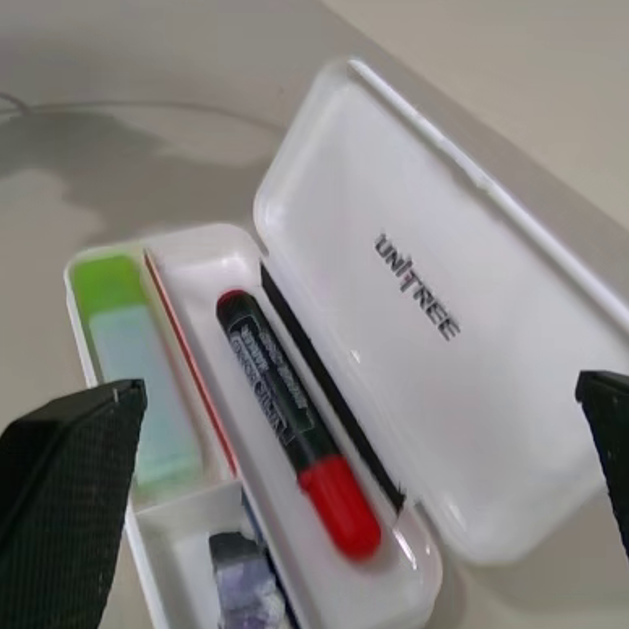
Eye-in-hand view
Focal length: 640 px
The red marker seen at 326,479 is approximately 1.8 centimetres in width.
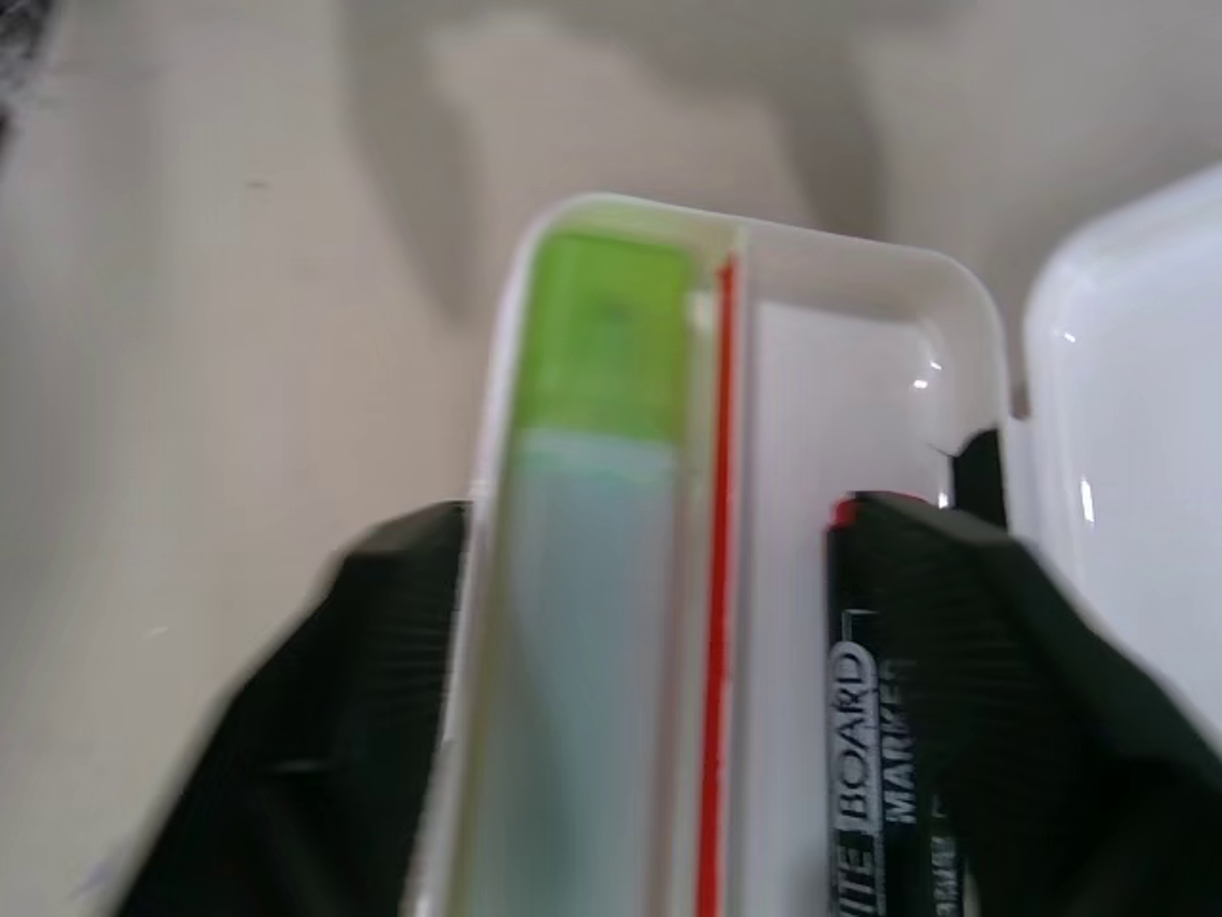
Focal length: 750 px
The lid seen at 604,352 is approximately 2.9 centimetres in width.
